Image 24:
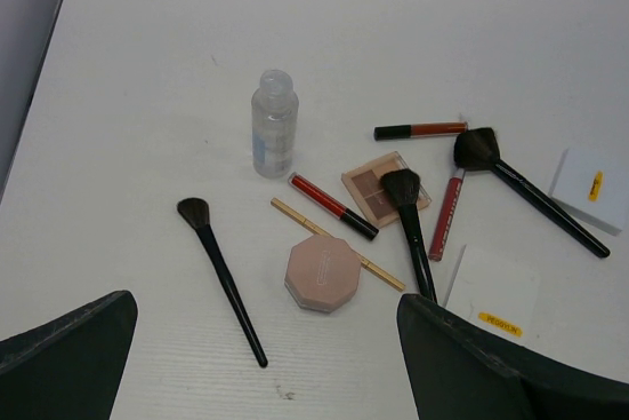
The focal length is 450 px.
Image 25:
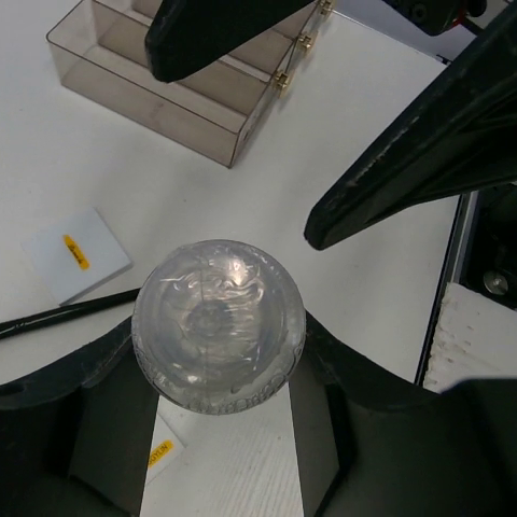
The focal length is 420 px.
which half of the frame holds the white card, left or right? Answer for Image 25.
Left.
